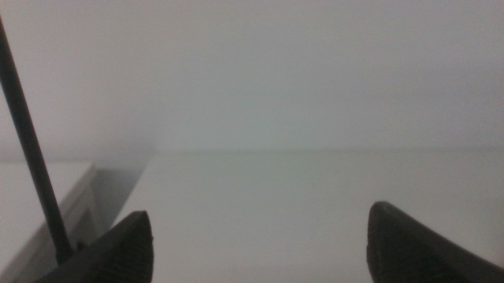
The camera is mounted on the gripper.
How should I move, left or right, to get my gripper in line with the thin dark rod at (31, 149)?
To grasp the thin dark rod at (31, 149), the jaws have to slide left.
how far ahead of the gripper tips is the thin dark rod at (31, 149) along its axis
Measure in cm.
Only counting the approach direction, the thin dark rod at (31, 149) is forward of the fingertip plane by 28.8 cm.
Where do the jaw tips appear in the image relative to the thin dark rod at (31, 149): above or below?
The jaw tips appear below the thin dark rod at (31, 149) in the image.
